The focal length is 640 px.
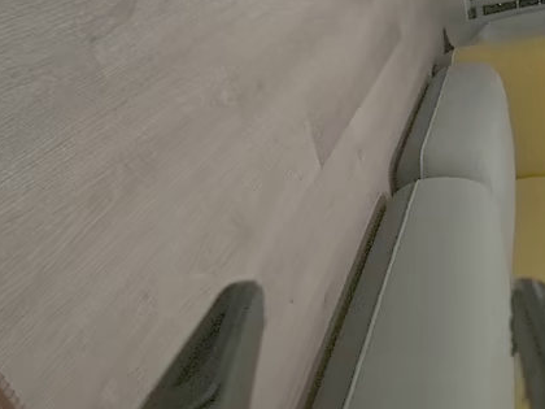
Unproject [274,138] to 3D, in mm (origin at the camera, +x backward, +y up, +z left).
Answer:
(-1244, 128, -6)

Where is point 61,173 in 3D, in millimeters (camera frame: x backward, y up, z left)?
(-726, 33, 218)

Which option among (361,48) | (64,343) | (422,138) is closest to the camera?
(64,343)

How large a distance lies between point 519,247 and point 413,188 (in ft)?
2.787

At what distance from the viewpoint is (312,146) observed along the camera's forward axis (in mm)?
1430

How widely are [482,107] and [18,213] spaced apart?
1.968 meters

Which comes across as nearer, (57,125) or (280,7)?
(57,125)

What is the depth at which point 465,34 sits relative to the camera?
11.826 feet

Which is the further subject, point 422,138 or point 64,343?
point 422,138

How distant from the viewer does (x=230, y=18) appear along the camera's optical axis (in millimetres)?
1122

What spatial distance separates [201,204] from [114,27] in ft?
0.899

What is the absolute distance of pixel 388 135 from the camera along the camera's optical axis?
2.105m

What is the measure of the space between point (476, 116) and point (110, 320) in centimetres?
176.7

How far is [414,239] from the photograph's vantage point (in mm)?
1604

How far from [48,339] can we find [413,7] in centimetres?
248.1

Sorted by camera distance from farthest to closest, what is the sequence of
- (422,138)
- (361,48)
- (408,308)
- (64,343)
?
(422,138)
(361,48)
(408,308)
(64,343)

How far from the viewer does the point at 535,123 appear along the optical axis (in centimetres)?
288.9

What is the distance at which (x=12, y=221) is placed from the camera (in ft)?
2.165

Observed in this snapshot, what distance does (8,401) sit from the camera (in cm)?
44.3

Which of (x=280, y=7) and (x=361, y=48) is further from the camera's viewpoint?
(x=361, y=48)

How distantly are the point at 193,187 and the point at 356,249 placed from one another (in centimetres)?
77.0

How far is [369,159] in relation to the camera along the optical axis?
1856mm

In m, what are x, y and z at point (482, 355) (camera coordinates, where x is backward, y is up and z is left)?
(-1.220, -0.303, -0.416)
